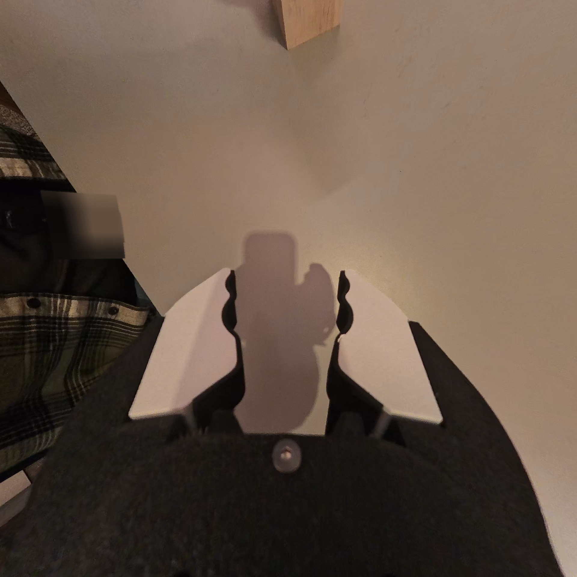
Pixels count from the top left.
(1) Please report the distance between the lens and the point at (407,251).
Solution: 0.219 meters
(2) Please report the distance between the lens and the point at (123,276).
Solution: 0.375 meters
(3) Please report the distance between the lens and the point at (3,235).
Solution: 0.266 meters
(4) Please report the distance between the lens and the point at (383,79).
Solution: 0.214 meters
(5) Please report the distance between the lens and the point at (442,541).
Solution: 0.039 meters
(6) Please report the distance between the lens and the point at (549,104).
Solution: 0.200 meters
